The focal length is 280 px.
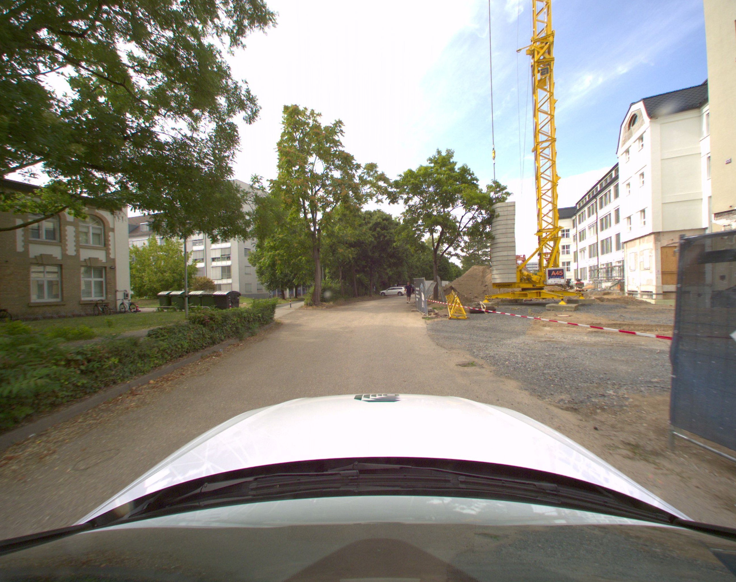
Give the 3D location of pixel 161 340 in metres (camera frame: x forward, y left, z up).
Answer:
(5.09, 3.92, -0.93)

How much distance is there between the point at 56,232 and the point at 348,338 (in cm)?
2664

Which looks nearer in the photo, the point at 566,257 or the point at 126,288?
the point at 126,288

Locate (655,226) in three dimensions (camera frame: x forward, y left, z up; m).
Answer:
(26.88, -27.58, 6.11)

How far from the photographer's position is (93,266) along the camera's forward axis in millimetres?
18545

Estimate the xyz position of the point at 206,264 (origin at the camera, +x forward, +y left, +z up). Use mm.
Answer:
(48623, 29460, 4378)

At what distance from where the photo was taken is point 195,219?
18.6ft

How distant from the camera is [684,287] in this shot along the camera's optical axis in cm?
256

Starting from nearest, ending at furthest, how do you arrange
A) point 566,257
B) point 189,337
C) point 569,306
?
1. point 189,337
2. point 569,306
3. point 566,257

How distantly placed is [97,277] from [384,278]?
3825 cm

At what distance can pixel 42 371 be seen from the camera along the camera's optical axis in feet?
9.83

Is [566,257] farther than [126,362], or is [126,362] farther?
[566,257]

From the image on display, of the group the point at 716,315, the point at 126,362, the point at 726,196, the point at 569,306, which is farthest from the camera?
the point at 726,196

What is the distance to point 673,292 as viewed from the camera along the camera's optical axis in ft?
8.62

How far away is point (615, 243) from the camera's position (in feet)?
146

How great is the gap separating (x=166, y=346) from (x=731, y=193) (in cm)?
2853

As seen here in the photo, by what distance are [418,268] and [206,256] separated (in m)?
45.2

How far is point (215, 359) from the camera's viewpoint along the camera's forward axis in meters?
5.88

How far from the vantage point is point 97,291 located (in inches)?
762

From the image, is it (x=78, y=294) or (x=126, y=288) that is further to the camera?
(x=126, y=288)

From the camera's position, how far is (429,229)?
2055 cm

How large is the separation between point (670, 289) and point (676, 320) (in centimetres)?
29

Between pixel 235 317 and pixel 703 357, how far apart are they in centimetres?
882
